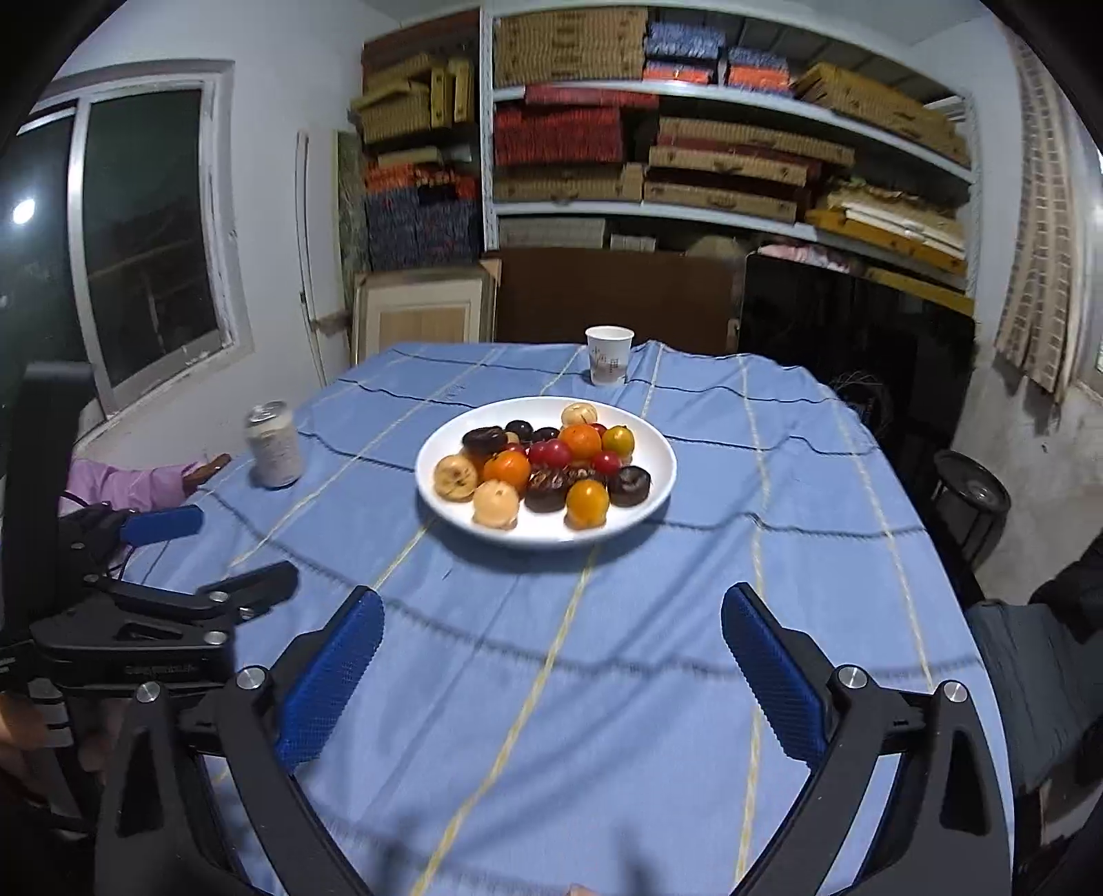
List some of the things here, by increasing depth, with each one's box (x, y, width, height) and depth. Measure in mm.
1. orange fruit: [566, 479, 44, 50], 352 mm
2. pale yellow fruit: [473, 480, 47, 49], 353 mm
3. dark brown fruit: [525, 469, 43, 44], 377 mm
4. pale yellow fruit: [434, 454, 45, 48], 379 mm
5. dark brown fruit: [608, 465, 43, 42], 385 mm
6. orange fruit: [482, 451, 49, 44], 386 mm
7. white beverage can: [245, 401, 58, 88], 398 mm
8. dark brown fruit: [462, 426, 46, 31], 402 mm
9. red fruit: [539, 438, 34, 31], 405 mm
10. red fruit: [591, 451, 31, 25], 413 mm
11. red fruit: [528, 441, 19, 26], 417 mm
12. orange fruit: [559, 424, 43, 37], 427 mm
13. white plate: [415, 396, 262, 153], 439 mm
14. pale yellow fruit: [561, 402, 37, 25], 482 mm
15. white paper cup: [585, 325, 50, 60], 604 mm

